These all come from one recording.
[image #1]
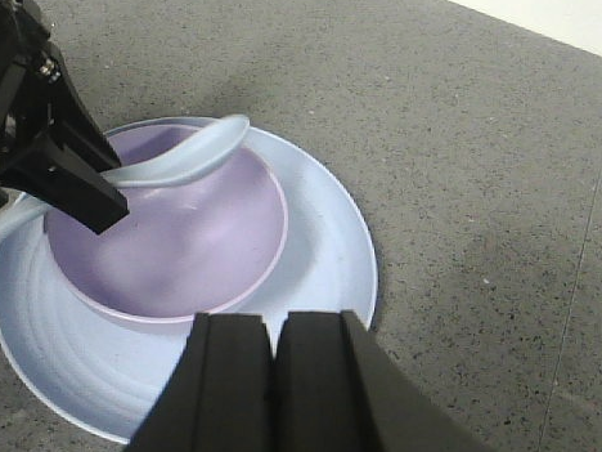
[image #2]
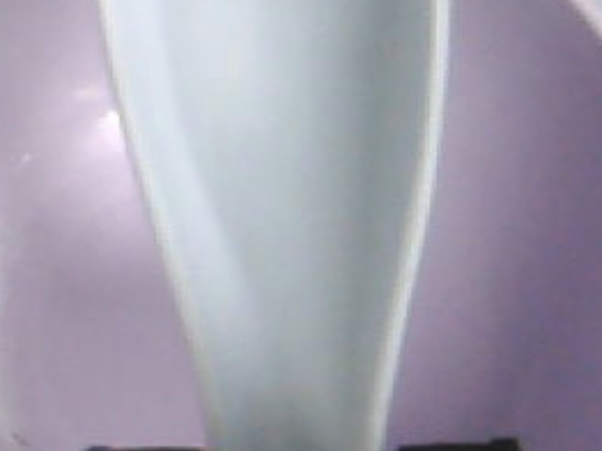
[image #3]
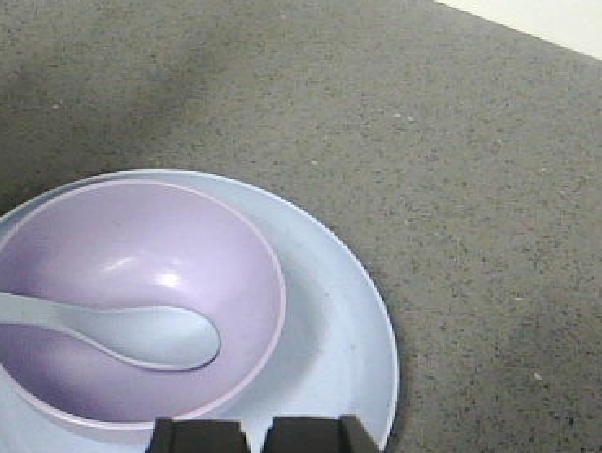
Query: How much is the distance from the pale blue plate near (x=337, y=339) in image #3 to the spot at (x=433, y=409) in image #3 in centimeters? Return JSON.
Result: {"estimate_cm": 5.8}
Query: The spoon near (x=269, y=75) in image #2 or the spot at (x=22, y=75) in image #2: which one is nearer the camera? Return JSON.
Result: {"estimate": "spoon near (x=269, y=75) in image #2"}
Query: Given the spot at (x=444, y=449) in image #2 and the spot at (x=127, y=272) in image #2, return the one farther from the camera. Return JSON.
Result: {"estimate": "spot at (x=127, y=272) in image #2"}
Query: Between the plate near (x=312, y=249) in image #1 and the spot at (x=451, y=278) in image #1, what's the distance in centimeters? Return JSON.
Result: {"estimate_cm": 9.4}
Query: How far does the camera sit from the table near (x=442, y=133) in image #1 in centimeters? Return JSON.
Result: {"estimate_cm": 50.9}
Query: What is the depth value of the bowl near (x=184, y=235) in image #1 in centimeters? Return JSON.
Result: {"estimate_cm": 40.5}
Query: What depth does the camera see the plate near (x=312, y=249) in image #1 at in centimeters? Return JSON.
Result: {"estimate_cm": 41.4}
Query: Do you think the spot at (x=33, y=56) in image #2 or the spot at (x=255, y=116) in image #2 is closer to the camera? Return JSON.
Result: {"estimate": "spot at (x=255, y=116) in image #2"}
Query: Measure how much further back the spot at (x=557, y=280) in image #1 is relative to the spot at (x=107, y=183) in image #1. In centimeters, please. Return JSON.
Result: {"estimate_cm": 13.7}
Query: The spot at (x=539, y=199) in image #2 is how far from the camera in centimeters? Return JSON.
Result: {"estimate_cm": 18.8}
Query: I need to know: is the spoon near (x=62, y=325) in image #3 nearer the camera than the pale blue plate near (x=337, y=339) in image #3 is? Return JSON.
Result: {"estimate": true}
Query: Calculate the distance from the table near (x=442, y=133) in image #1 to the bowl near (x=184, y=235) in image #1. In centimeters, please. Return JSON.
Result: {"estimate_cm": 22.7}
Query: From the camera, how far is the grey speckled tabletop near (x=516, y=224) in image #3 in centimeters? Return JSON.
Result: {"estimate_cm": 49.9}
